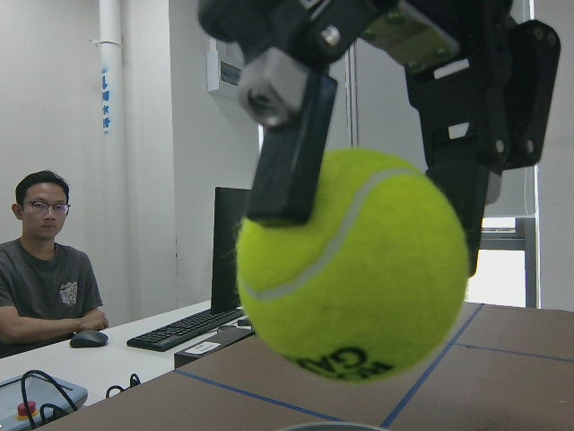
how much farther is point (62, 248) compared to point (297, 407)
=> Approx. 108.3cm.
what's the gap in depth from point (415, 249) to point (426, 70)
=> Approx. 6.4cm.
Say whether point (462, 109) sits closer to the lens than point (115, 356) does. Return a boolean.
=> True
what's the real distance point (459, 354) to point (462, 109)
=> Approx. 76.6cm.
